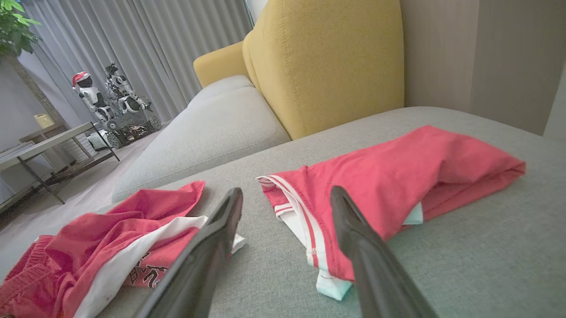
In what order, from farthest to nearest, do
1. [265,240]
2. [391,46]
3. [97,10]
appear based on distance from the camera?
1. [97,10]
2. [391,46]
3. [265,240]

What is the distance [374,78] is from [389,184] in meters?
0.433

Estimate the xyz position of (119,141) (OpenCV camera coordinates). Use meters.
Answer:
(-2.169, -0.478, 2.846)

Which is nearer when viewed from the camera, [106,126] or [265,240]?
[265,240]

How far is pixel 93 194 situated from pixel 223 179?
6.257ft

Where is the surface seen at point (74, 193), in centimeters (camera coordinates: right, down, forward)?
(-178.8, 13.9, 181.2)

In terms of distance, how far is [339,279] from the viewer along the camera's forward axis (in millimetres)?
165

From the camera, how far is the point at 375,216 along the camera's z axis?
0.172 m

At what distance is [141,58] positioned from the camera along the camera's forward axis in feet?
10.201

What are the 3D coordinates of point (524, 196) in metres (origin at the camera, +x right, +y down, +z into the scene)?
(0.222, 0.018, 0.190)

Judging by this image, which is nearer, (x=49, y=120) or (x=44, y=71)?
(x=49, y=120)

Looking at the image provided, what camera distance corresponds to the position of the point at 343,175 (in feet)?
0.744

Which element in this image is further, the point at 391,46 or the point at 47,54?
the point at 47,54

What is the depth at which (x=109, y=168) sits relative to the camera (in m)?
2.121

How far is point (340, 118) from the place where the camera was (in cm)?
55.2

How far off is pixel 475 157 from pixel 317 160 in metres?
0.184

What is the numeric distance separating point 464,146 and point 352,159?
0.107 m

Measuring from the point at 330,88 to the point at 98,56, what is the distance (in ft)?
12.996

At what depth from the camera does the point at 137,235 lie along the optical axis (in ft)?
0.754

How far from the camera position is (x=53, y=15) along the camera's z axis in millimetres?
2652

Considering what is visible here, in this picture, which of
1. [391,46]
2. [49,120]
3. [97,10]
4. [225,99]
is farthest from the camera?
[97,10]

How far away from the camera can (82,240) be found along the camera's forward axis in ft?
0.769

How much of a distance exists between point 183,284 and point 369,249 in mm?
58
